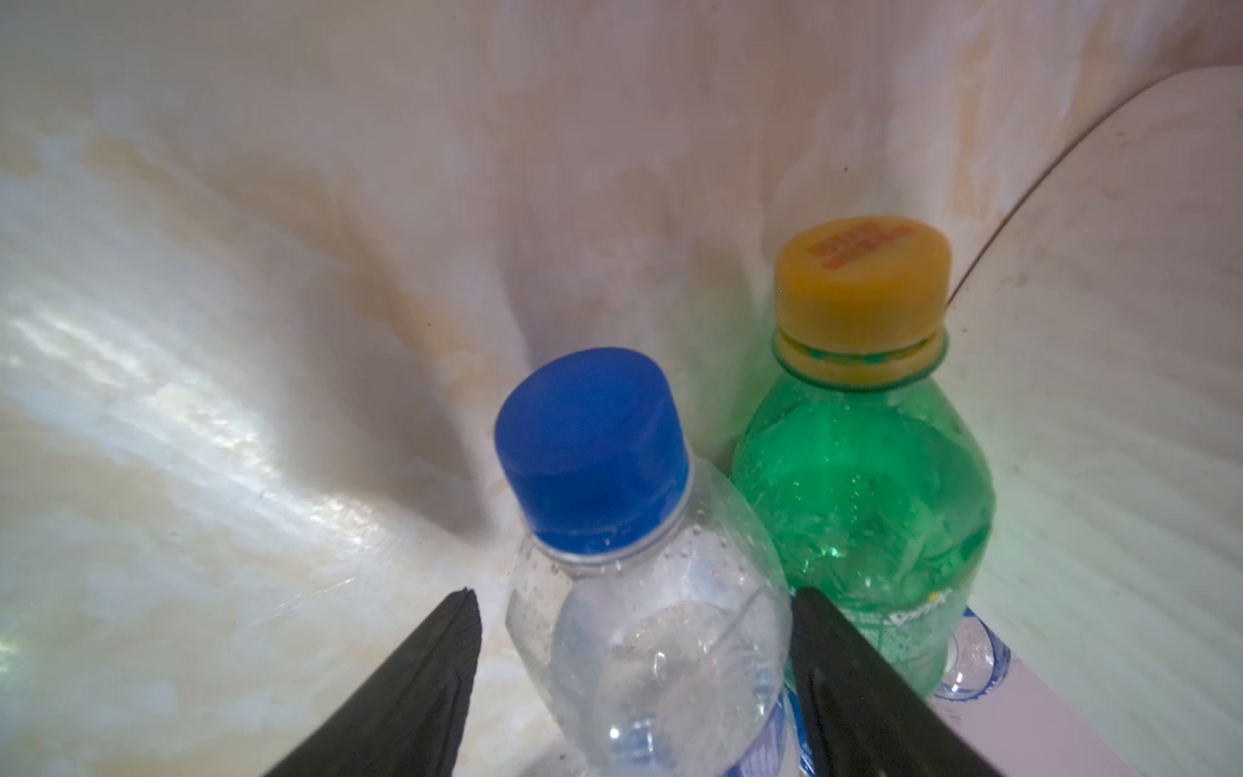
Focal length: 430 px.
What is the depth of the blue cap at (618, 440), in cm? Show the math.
Physical size ≈ 2.8 cm
Edge pixels: (512, 488), (677, 415)
Apparent size = √((677 - 512)² + (488 - 415)²) = 180 px
Distance = focal length × physical size / apparent size = 430 × 2.8 / 180 = 6.7 cm
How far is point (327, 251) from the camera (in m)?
0.067
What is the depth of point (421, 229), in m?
0.071
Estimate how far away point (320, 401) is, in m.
0.077
